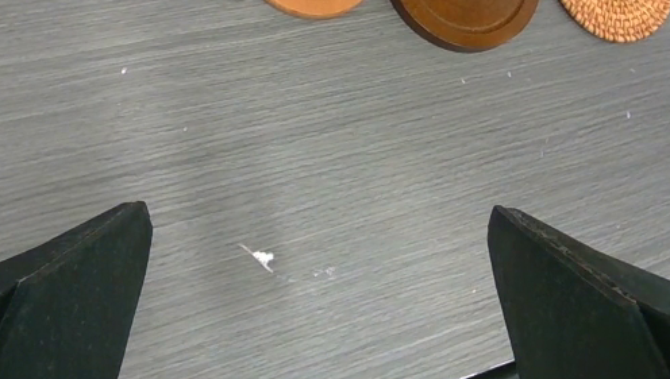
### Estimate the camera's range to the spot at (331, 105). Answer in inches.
13.5 in.

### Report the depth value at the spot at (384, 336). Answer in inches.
13.5 in.

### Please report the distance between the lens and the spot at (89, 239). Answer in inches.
4.5 in.

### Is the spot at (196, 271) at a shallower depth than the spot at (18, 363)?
No.

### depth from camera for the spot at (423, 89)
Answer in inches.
14.2 in.

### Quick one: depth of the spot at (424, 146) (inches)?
14.1 in.

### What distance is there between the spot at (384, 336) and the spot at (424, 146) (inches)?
4.5 in.

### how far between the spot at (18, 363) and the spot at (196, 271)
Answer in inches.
9.1 in.

